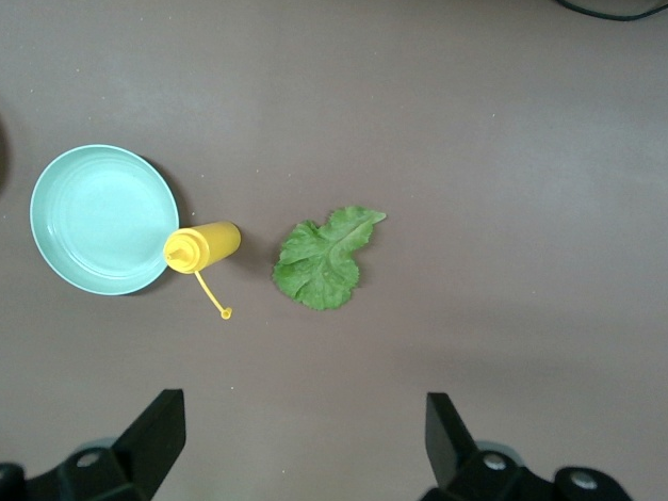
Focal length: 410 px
Range to the spot at pixel (x=102, y=482) (centimetres)? ~9.8 centimetres
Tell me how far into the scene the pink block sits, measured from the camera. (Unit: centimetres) I can't find the pink block in this picture.
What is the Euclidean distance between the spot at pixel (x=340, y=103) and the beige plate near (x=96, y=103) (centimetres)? This photo doesn't show any beige plate.
Can the camera see the green lettuce leaf right now? True or false? True
how far away is the mint green plate from the camera in this shot
(Unit: centimetres) ~56.0 centimetres
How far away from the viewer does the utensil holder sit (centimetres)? I can't spot any utensil holder.
Quick one: the yellow mustard bottle nearer the lens than the spot at pixel (x=284, y=464)? True or false? True
